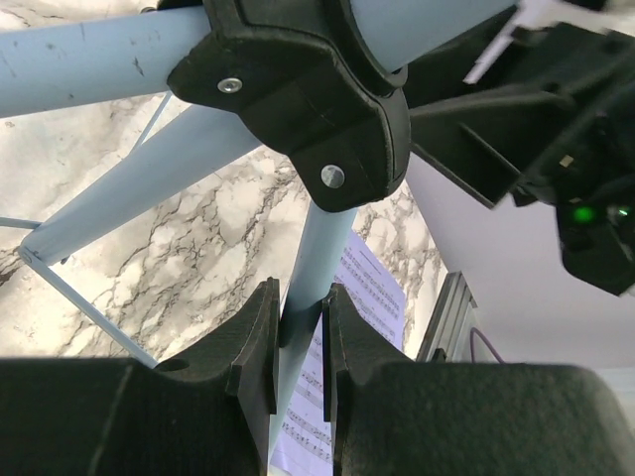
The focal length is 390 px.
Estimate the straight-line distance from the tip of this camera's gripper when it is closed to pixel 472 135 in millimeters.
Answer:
114

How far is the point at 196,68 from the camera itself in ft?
0.271

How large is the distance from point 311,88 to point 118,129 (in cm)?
26.4

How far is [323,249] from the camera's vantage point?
0.378ft

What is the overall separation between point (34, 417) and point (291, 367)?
0.368 feet

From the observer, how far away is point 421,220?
71.7 centimetres

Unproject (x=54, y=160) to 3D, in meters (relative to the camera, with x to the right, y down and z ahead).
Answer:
(-0.177, -0.055, 0.256)

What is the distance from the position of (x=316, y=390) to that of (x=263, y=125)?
34.6cm

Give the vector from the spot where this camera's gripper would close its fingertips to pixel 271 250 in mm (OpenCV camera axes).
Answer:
(-43, -11, 246)

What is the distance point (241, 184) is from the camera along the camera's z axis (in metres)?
0.384

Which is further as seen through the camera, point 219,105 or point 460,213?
point 460,213

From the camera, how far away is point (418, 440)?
0.098 feet

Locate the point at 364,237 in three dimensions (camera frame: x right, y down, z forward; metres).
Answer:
(0.061, -0.007, 0.543)

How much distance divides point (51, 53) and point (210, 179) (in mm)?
274

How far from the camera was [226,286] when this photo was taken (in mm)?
341

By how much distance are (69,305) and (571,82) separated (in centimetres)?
30.7

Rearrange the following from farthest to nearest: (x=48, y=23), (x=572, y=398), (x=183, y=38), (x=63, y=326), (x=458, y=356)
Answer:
(x=458, y=356)
(x=48, y=23)
(x=63, y=326)
(x=183, y=38)
(x=572, y=398)

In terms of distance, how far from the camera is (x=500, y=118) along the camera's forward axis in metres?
0.185

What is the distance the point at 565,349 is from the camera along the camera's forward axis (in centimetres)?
77.1

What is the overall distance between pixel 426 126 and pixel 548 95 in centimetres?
6.2

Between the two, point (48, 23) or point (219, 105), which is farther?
point (48, 23)

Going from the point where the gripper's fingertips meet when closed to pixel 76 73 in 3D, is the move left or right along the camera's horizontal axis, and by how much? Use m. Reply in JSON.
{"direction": "left", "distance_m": 0.048}

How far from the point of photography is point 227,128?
11.2 cm

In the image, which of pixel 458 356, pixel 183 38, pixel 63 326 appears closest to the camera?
pixel 183 38

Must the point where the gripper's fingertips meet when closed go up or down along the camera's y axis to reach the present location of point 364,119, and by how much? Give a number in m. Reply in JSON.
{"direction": "up", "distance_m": 0.048}

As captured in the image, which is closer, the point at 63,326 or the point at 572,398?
the point at 572,398

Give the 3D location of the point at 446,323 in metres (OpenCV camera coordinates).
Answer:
(0.225, 0.145, 0.693)
